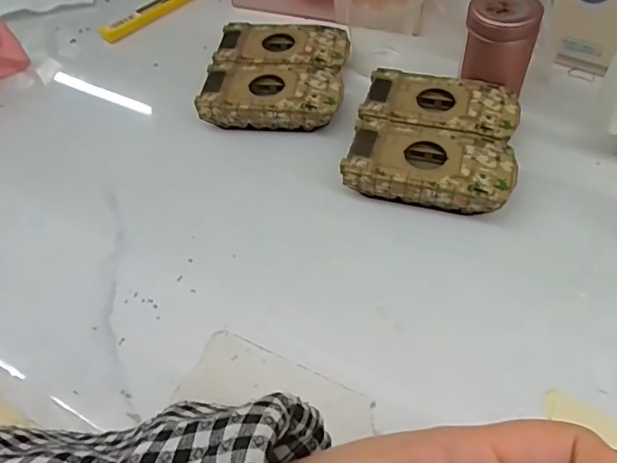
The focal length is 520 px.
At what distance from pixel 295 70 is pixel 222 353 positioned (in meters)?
0.206

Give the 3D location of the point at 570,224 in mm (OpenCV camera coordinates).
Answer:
(152, -4, 305)

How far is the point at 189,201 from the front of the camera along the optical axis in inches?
13.09

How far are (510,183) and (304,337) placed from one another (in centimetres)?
14.6

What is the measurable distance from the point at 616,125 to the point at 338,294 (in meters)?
0.190

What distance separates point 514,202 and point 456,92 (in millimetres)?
83

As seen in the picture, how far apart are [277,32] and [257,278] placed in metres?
0.208

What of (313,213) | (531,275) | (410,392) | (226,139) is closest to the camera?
(410,392)

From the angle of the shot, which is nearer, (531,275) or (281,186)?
(531,275)

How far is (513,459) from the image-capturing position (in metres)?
0.158

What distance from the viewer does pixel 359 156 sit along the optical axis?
311 mm

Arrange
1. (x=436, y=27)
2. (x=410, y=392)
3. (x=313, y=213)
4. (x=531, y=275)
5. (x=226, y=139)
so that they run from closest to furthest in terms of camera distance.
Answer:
(x=410, y=392)
(x=531, y=275)
(x=313, y=213)
(x=226, y=139)
(x=436, y=27)

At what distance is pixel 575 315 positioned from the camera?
271 millimetres

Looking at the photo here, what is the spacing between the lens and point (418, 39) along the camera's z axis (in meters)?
0.423

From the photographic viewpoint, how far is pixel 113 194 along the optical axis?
0.344 m

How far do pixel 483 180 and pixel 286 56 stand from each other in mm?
172

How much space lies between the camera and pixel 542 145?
0.338m

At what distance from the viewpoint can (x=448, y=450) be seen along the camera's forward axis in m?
0.158

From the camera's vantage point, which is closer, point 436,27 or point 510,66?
point 510,66

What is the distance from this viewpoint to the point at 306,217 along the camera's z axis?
1.049 feet

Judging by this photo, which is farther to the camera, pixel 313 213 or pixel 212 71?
pixel 212 71

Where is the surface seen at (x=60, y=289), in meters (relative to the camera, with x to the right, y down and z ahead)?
(-0.143, 0.033, 0.301)

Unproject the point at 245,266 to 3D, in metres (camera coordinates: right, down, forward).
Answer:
(-0.036, 0.020, 0.300)
